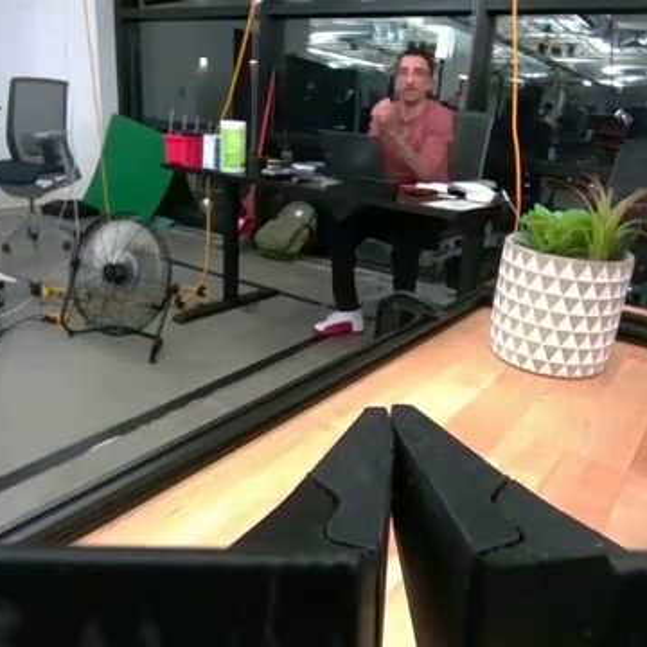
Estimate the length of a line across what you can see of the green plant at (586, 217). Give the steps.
True size: about 11.1 cm
Edge pixels: (533, 209), (643, 227)
Size in the image = sqrt((643 - 533)^2 + (227 - 209)^2) = 111 px
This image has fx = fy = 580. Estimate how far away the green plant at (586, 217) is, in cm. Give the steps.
Distance from the camera = focal length * true size / size in the image = 580 * 11.1 / 111 = 58.0 cm
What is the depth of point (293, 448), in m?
0.44
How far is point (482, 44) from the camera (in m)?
3.16
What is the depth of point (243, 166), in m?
2.41
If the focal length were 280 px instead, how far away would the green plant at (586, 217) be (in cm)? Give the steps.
Distance from the camera = focal length * true size / size in the image = 280 * 11.1 / 111 = 28.0 cm
